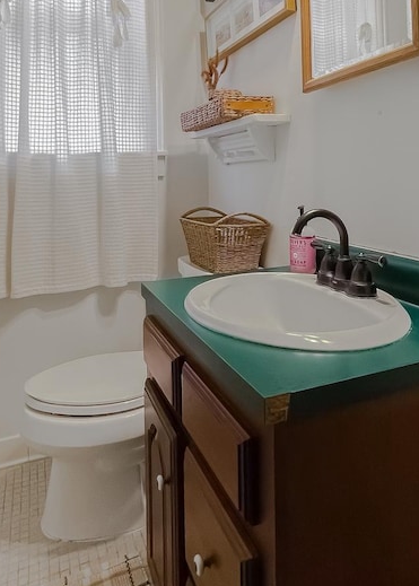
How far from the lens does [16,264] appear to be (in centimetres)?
172

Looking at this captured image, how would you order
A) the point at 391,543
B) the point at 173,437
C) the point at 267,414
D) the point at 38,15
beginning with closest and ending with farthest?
the point at 267,414, the point at 391,543, the point at 173,437, the point at 38,15

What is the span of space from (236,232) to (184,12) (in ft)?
3.85

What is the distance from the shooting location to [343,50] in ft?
3.27

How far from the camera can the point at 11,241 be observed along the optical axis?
1.70 metres

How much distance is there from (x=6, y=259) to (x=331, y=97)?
1.32 m

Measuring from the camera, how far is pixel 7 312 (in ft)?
5.98

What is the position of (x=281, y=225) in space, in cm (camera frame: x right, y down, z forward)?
(24, -23, 143)

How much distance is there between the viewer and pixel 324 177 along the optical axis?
3.91 feet

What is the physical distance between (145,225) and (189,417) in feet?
3.90

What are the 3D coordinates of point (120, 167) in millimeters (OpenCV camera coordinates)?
(-375, -533, 1806)

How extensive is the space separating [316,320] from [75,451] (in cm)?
87

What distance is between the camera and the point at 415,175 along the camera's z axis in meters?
0.90

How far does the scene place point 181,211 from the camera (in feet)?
6.65

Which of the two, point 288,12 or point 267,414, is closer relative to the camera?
point 267,414

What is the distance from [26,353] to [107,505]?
26.5 inches

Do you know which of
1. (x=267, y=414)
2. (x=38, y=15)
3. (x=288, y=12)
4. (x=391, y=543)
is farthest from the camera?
(x=38, y=15)

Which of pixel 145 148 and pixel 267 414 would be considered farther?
pixel 145 148

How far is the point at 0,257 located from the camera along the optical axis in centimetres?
170

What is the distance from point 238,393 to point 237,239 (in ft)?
2.86

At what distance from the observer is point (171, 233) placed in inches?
80.3

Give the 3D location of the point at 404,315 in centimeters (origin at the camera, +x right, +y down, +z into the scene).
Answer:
(34, 3, 79)

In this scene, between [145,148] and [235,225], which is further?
[145,148]
